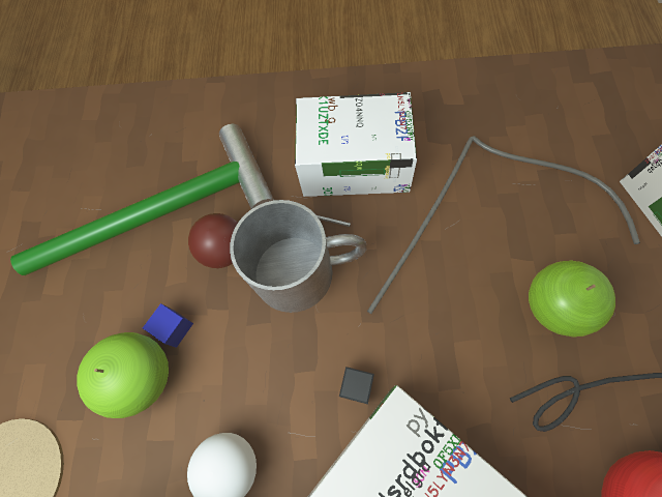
how far away is the cube near 168,325 from pixel 458,270
1. 29 cm
2. 141 cm
3. 64 cm
4. 307 cm
1
Can you tell if the mug near 288,254 is more than 30 cm away from the camera?
1. No
2. Yes
2
I'd like the distance from the camera to the hammer near 156,205.
1. 46 cm
2. 27 cm
1
How much distance separates the camera from the cube near 168,325?
1. 40 cm
2. 22 cm
3. 74 cm
4. 12 cm
1
Which is the far one, pixel 369,10 or pixel 147,200?
1. pixel 147,200
2. pixel 369,10
2
i need the depth for pixel 631,230
1. 87 cm
2. 21 cm
3. 43 cm
3
Give me the depth of pixel 25,267.
1. 44 cm
2. 26 cm
1
Depth of pixel 458,270 from the viewer?
1. 43 cm
2. 30 cm
1
